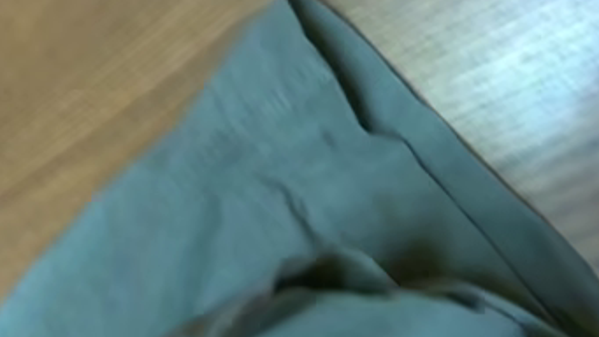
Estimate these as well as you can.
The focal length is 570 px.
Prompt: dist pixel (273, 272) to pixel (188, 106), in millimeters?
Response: 94 mm.

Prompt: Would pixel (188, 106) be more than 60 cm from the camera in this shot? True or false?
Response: False.

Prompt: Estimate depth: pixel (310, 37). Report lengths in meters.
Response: 0.252 m.

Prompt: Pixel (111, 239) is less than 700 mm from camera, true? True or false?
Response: True.

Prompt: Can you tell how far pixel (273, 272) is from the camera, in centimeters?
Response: 27.2 cm.

